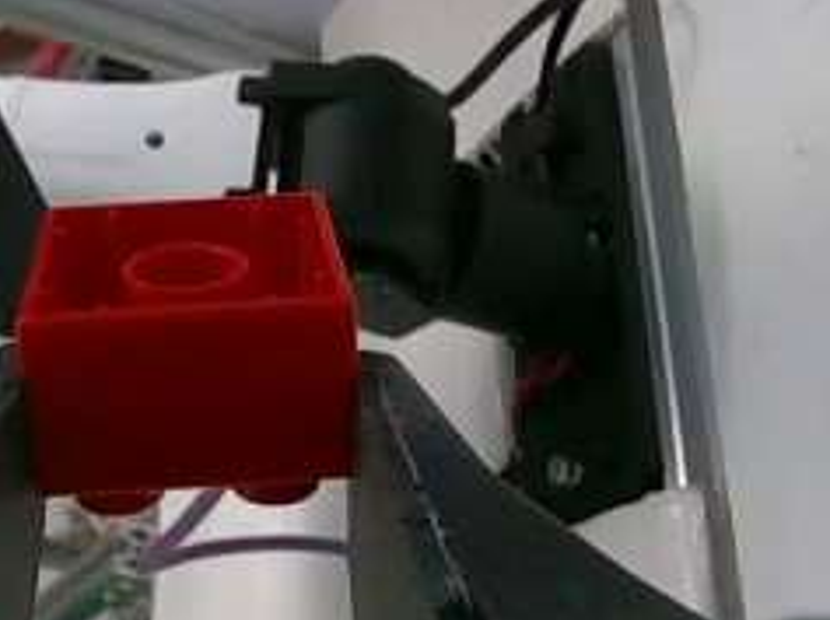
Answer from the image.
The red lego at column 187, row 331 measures 3.1cm across.
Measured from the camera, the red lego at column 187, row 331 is 12.7cm away.
